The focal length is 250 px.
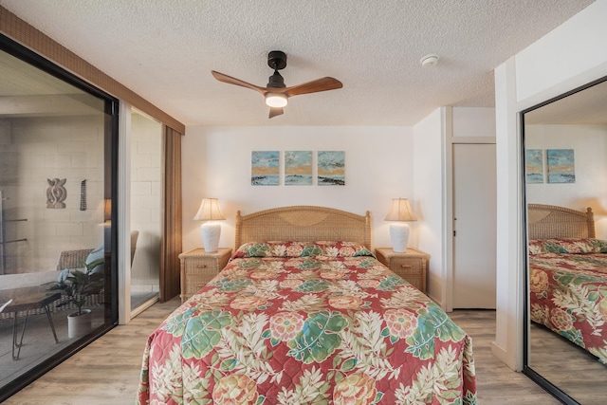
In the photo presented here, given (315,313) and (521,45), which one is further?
(521,45)

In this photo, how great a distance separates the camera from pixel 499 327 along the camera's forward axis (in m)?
2.05

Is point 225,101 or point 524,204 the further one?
point 225,101

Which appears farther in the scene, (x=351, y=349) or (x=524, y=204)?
(x=524, y=204)

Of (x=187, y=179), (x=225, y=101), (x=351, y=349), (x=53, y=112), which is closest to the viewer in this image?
(x=351, y=349)

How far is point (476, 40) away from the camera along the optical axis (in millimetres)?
1730

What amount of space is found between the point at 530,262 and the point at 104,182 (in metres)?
3.82

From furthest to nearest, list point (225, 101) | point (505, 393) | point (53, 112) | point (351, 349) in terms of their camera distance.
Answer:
point (225, 101)
point (53, 112)
point (505, 393)
point (351, 349)

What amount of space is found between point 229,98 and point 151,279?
8.42 ft

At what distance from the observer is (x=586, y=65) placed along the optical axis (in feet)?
4.79

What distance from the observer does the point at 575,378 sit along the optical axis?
5.40 ft

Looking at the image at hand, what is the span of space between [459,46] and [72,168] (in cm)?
326

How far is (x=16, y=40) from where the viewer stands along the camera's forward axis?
1.57m

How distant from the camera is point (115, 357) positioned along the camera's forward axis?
2.08m

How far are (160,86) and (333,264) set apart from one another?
2.51 meters

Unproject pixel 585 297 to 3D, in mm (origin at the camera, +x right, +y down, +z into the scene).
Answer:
(1819, 611, 1604)

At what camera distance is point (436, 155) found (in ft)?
9.80

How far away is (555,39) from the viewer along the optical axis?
1631 mm

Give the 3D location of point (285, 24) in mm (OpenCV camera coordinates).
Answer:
(-111, -1130, 1576)

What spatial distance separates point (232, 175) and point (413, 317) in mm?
2930

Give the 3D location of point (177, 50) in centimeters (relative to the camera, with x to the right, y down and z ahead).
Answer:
(-94, -114, 186)

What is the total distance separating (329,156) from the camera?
360 centimetres

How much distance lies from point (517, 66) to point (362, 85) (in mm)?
1182
